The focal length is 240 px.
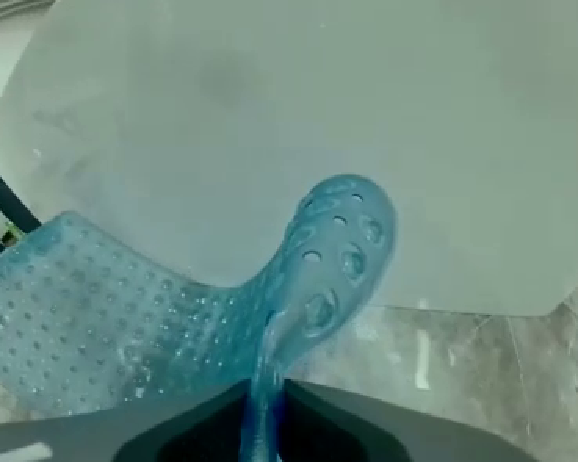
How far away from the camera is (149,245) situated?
0.515 meters

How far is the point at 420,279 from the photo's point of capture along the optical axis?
37.4 centimetres

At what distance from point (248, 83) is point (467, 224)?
0.316 meters

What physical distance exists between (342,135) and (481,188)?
175 mm

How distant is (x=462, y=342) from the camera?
0.369 m

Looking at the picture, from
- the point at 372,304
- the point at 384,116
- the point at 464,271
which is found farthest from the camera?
the point at 372,304

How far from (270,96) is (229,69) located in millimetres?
53

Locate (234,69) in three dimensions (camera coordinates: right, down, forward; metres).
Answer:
(-0.056, -0.175, 0.234)

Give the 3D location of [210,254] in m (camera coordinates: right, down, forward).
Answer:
(-0.164, 0.047, 0.478)

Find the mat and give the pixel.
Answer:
(104, 317)

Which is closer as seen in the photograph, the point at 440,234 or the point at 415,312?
the point at 440,234

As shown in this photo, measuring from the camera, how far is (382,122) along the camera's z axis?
0.236 meters

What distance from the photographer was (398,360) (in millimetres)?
378

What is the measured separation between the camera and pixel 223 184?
34.6cm

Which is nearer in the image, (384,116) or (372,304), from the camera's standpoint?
(384,116)

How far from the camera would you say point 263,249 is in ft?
1.400

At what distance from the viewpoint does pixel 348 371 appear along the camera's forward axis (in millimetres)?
386

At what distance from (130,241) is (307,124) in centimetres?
51.6
